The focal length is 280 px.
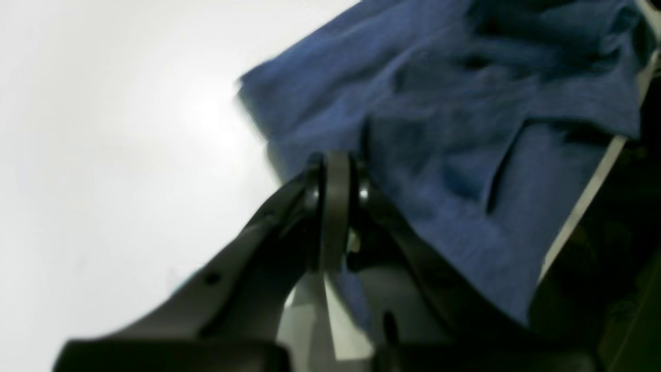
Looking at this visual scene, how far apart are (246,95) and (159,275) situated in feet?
0.31

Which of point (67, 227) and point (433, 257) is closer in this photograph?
point (433, 257)

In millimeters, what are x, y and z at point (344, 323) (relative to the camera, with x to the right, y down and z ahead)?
(5, 75, 156)

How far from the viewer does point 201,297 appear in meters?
0.06

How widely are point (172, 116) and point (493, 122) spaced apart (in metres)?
0.19

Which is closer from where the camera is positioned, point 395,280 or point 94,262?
point 395,280

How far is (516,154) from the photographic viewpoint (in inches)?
7.45

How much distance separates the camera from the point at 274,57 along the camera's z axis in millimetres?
147

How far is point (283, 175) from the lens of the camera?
0.480 feet

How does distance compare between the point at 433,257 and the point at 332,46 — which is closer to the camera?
the point at 433,257

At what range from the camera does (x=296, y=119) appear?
145 millimetres

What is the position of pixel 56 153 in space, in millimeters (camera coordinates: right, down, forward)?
(-120, -15, 119)

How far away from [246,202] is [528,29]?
22.6 cm

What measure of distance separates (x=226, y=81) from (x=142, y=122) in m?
0.04

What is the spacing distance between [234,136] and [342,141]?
0.182ft

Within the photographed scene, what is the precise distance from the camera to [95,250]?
121 millimetres

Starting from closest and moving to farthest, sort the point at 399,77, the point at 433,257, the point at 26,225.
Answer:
the point at 433,257 → the point at 26,225 → the point at 399,77

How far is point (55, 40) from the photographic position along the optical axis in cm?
12.1

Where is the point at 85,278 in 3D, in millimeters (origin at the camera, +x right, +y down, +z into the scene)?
(-108, 39, 120)

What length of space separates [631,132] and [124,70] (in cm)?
32.5

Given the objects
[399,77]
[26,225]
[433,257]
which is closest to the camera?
[433,257]

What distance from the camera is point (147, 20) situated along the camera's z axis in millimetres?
133

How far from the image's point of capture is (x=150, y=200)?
0.13m
